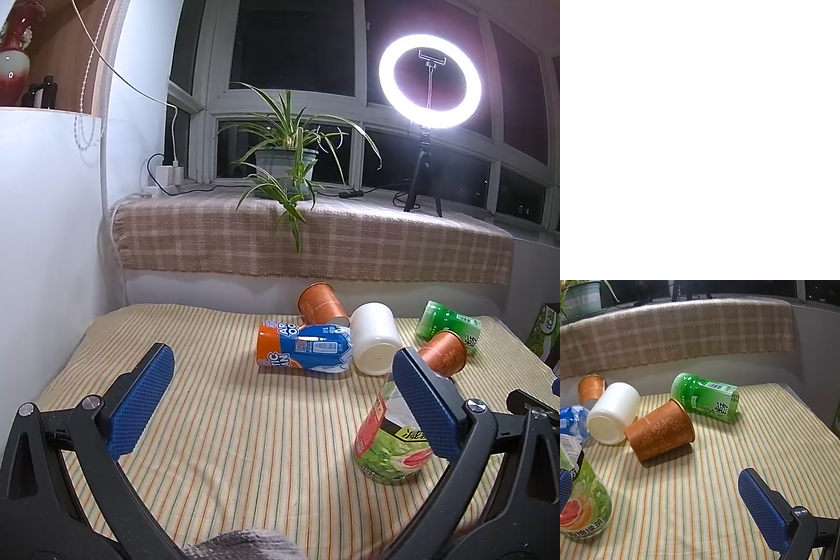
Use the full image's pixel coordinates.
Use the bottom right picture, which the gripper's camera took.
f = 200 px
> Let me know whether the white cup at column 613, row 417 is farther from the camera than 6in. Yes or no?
Yes
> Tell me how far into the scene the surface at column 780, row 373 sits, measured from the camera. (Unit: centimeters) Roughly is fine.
I'd say 53cm.
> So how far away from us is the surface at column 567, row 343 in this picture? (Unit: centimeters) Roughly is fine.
Maybe 37cm.
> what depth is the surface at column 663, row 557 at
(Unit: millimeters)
The surface at column 663, row 557 sits about 168mm away.
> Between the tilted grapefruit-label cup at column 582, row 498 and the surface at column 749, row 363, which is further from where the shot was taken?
The surface at column 749, row 363 is further.
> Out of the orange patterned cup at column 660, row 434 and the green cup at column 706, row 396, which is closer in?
Looks like the orange patterned cup.
